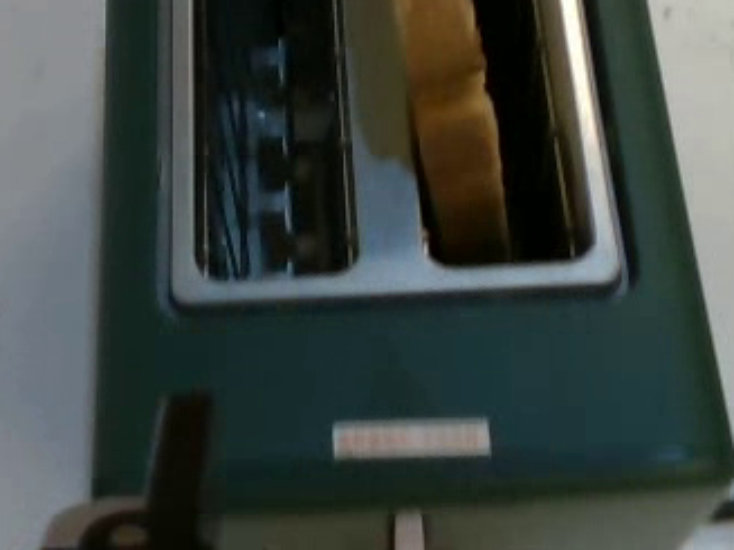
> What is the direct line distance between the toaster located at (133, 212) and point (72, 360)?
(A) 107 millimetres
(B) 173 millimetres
B
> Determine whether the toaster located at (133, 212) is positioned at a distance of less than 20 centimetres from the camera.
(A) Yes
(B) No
B
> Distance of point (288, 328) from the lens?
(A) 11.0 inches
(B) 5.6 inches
A
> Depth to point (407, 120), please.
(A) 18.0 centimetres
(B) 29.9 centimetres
B
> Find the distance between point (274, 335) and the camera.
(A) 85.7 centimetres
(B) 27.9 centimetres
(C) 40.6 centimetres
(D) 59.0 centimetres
B
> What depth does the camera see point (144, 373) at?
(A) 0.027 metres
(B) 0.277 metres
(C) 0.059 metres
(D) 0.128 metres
B
